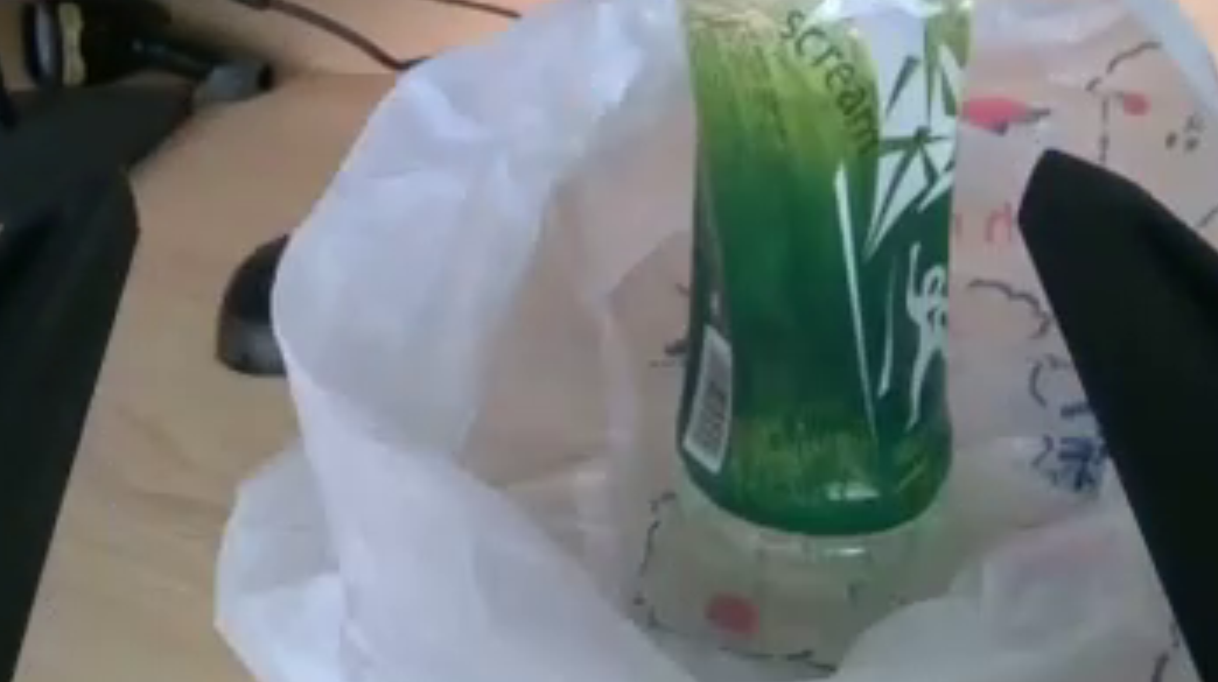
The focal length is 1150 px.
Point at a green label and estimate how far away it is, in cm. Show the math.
Pixel: (824, 243)
Edges: (694, 245), (949, 242)
Apparent size = √((949 − 694)² + (245 − 242)²) = 255 px
Actual size ≈ 5.6 cm
Distance from the camera = focal length × actual size / apparent size = 1150 × 5.6 / 255 = 25.3 cm
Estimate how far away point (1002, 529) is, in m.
0.291
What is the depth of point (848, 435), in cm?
26.2
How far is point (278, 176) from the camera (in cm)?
59.3
